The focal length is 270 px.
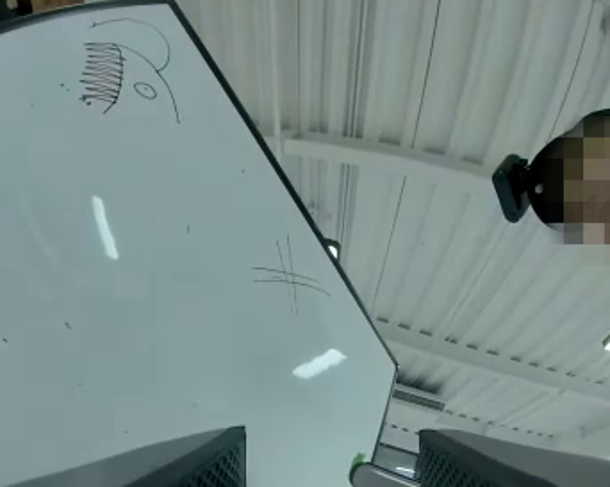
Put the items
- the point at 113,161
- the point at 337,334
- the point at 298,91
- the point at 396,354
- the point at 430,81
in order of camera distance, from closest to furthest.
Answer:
the point at 113,161
the point at 337,334
the point at 430,81
the point at 298,91
the point at 396,354

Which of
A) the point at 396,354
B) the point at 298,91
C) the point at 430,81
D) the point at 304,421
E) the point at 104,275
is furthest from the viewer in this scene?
the point at 396,354

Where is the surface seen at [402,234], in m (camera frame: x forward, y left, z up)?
(1.906, -0.708, 0.080)

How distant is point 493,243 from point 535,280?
0.489 meters

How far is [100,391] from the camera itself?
0.814 ft

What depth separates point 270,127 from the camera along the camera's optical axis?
181.5cm

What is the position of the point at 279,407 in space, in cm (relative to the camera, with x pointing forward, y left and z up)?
(43.0, 5.4, -29.4)

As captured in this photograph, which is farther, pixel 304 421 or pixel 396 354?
pixel 396 354

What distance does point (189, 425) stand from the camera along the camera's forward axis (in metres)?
0.309

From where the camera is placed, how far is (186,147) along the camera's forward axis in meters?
0.427

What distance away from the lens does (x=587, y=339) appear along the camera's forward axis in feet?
4.979

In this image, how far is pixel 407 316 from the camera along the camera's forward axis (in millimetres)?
2382

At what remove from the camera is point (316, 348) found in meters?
0.546

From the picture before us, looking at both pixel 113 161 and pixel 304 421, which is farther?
pixel 304 421

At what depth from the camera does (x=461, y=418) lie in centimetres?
294.3

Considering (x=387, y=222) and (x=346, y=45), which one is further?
(x=387, y=222)

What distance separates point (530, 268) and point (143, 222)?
7.142 ft

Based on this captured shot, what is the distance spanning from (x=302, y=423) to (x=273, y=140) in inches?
62.21

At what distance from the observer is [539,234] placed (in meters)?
1.391

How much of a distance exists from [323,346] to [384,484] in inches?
16.42

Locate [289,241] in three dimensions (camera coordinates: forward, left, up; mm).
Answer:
(564, 32, 4)

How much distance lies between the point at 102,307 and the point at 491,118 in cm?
174.0

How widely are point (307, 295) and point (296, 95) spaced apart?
1.514 m
